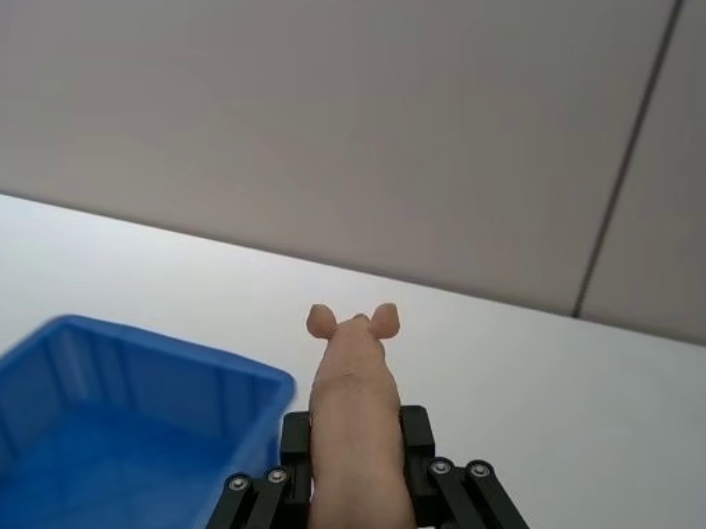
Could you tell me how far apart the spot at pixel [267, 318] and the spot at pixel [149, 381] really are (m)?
approx 0.151 metres

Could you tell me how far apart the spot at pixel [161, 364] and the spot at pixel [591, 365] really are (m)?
approx 0.346 metres

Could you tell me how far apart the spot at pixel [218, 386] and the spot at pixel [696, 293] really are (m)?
approx 0.414 metres

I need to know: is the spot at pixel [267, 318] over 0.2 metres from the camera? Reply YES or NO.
YES

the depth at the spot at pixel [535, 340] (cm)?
Maybe 48.9 centimetres.

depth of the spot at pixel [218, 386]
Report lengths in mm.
It's 341 millimetres away.

